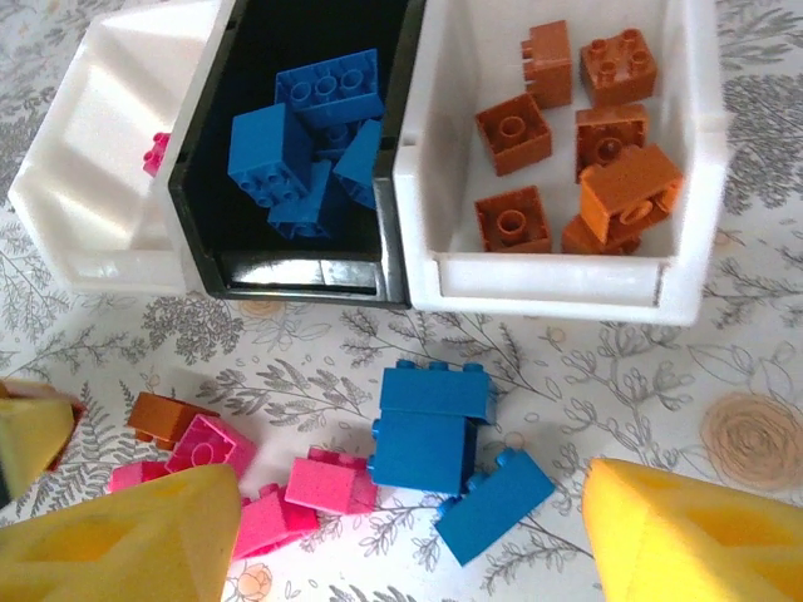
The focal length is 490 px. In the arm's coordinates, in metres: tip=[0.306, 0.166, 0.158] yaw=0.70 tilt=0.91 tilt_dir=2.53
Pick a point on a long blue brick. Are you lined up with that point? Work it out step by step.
Long blue brick: pixel (499, 498)
Spot straight below the gripper: (499, 503)
Offset right in the picture ~ 0.001 m
Offset up in the picture ~ 0.002 m
Picture right, in the arm's axes = (cos(yaw), sin(yaw)) = (cos(0.70), sin(0.70)) = (0.765, 0.644)
Picture up, in the arm's axes = (-sin(yaw), cos(yaw)) = (-0.644, 0.765)
Move = offset right * picture right + offset up * picture up = 0.001 * (0.765, 0.644) + 0.002 * (-0.644, 0.765) = (-0.001, 0.002) m
Goal = tip + move = (0.306, 0.166) + (-0.001, 0.002) = (0.305, 0.168) m
Length of the move = sqrt((-0.001)**2 + 0.002**2) = 0.002 m
Lined up (within 0.02 m)? 0.002 < 0.02, so yes
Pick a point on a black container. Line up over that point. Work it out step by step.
Black container: pixel (244, 260)
Spot straight below the gripper: (499, 503)
Offset right in the picture ~ -0.119 m
Offset up in the picture ~ 0.121 m
Picture right, in the arm's axes = (cos(yaw), sin(yaw)) = (cos(0.70), sin(0.70)) = (0.765, 0.644)
Picture up, in the arm's axes = (-sin(yaw), cos(yaw)) = (-0.644, 0.765)
Move = offset right * picture right + offset up * picture up = -0.119 * (0.765, 0.644) + 0.121 * (-0.644, 0.765) = (-0.169, 0.016) m
Goal = tip + move = (0.306, 0.166) + (-0.169, 0.016) = (0.137, 0.182) m
Length of the move = sqrt((-0.169)**2 + 0.016**2) = 0.170 m
Already lined up (within 0.02 m)? 0.170 >= 0.02, so no
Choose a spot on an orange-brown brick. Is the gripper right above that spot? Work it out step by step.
Orange-brown brick: pixel (617, 65)
Spot straight below the gripper: (499, 503)
Offset right in the picture ~ 0.083 m
Offset up in the picture ~ 0.210 m
Picture right, in the arm's axes = (cos(yaw), sin(yaw)) = (cos(0.70), sin(0.70)) = (0.765, 0.644)
Picture up, in the arm's axes = (-sin(yaw), cos(yaw)) = (-0.644, 0.765)
Move = offset right * picture right + offset up * picture up = 0.083 * (0.765, 0.644) + 0.210 * (-0.644, 0.765) = (-0.072, 0.214) m
Goal = tip + move = (0.306, 0.166) + (-0.072, 0.214) = (0.234, 0.380) m
Length of the move = sqrt((-0.072)**2 + 0.214**2) = 0.226 m
Lined up (within 0.02 m)? 0.226 >= 0.02, so no
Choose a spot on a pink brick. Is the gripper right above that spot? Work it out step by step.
Pink brick: pixel (210, 442)
Spot straight below the gripper: (499, 503)
Offset right in the picture ~ -0.146 m
Offset up in the picture ~ 0.034 m
Picture right, in the arm's axes = (cos(yaw), sin(yaw)) = (cos(0.70), sin(0.70)) = (0.765, 0.644)
Picture up, in the arm's axes = (-sin(yaw), cos(yaw)) = (-0.644, 0.765)
Move = offset right * picture right + offset up * picture up = -0.146 * (0.765, 0.644) + 0.034 * (-0.644, 0.765) = (-0.134, -0.068) m
Goal = tip + move = (0.306, 0.166) + (-0.134, -0.068) = (0.172, 0.098) m
Length of the move = sqrt((-0.134)**2 + (-0.068)**2) = 0.150 m
Lined up (within 0.02 m)? 0.150 >= 0.02, so no
